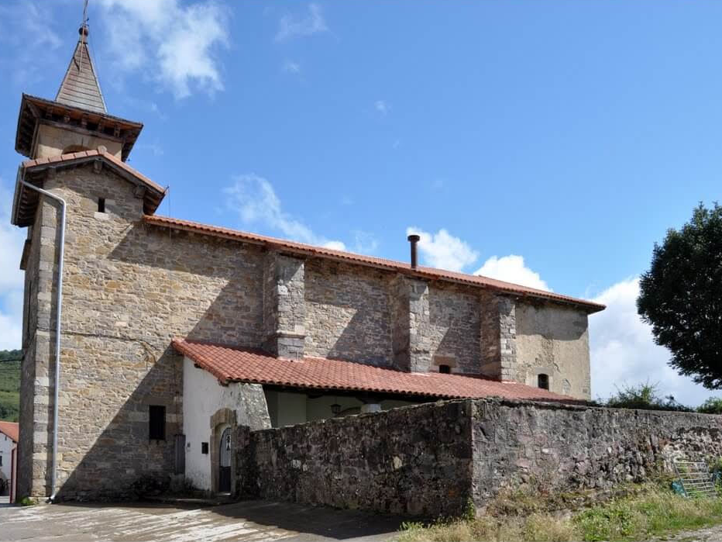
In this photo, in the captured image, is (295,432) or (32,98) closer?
(295,432)

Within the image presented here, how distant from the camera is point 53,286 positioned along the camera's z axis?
17.1 meters

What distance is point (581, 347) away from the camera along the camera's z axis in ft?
86.5

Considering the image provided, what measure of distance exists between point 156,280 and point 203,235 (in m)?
1.88

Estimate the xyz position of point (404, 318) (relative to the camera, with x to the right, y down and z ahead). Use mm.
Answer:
(1384, 1493, 21776)

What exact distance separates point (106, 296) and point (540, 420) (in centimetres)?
1203

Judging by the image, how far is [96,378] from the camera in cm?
1718

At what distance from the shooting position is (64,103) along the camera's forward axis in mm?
21943

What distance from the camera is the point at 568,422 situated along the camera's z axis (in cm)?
1051

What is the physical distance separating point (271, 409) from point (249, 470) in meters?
3.99

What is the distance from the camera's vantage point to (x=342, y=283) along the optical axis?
70.9 feet

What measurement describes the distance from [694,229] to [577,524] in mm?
20118

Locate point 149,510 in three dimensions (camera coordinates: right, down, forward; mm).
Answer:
(-4235, 4789, 13901)

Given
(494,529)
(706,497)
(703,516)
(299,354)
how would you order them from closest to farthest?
1. (494,529)
2. (703,516)
3. (706,497)
4. (299,354)

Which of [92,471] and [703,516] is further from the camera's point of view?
[92,471]

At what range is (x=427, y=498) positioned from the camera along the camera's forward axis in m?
9.39

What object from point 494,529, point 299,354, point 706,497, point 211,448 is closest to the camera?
point 494,529

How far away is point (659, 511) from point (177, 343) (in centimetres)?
1226

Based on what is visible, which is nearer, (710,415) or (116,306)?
(710,415)

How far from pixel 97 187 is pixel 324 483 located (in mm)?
11099

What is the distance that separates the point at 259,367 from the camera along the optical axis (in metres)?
17.2

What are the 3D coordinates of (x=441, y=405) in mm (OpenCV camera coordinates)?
(1114, 1855, 9482)

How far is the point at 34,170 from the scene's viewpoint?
1747cm
